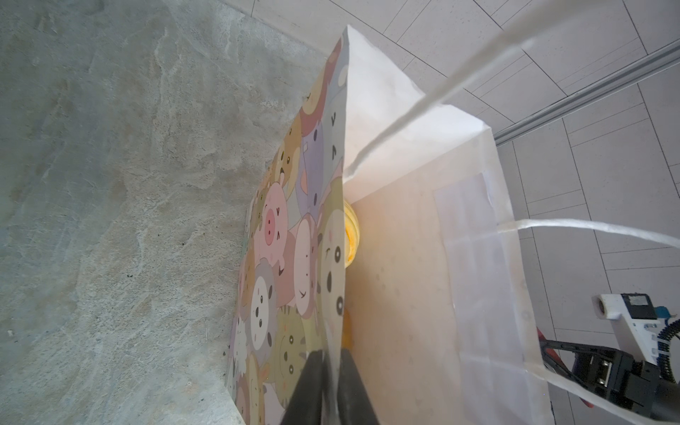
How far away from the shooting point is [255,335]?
18.5 centimetres

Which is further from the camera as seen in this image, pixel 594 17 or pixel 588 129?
pixel 588 129

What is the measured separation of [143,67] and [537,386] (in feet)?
1.58

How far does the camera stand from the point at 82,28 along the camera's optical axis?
0.913 feet

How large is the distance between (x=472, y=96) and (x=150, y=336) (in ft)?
2.70

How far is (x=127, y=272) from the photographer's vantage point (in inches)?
9.96

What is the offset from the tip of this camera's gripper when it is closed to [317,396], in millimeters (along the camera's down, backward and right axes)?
(-3, 24, -3)

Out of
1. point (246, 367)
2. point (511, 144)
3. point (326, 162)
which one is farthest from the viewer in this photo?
point (511, 144)

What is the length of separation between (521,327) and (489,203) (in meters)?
0.07

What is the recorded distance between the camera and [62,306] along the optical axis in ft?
0.73

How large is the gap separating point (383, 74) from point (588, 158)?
0.82 metres

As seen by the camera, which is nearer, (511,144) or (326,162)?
(326,162)

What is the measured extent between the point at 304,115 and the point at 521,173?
0.87m

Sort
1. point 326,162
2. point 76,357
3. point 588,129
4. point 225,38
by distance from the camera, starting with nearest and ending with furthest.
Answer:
point 326,162
point 76,357
point 225,38
point 588,129

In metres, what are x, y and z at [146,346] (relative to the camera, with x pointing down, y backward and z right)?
(0.120, -0.248, -0.193)

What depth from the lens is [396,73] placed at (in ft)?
0.40

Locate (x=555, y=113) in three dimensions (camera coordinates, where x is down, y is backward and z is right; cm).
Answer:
(-29.3, -67.4, 64.2)

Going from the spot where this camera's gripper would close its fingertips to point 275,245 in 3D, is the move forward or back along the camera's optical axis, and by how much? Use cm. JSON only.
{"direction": "forward", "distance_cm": 7.5}

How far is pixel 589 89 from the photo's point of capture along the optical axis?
0.61m

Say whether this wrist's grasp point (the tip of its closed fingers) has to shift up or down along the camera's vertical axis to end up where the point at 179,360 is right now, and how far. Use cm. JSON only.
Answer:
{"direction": "down", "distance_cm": 8.9}

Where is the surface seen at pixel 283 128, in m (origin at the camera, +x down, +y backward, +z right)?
(-0.147, -0.391, -0.077)

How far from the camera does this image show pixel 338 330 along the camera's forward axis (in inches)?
3.08

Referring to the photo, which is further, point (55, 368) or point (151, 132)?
point (151, 132)

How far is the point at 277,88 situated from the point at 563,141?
0.79 metres

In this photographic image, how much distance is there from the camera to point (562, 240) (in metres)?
0.64

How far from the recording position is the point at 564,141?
659 mm

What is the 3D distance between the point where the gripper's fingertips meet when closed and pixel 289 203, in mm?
88
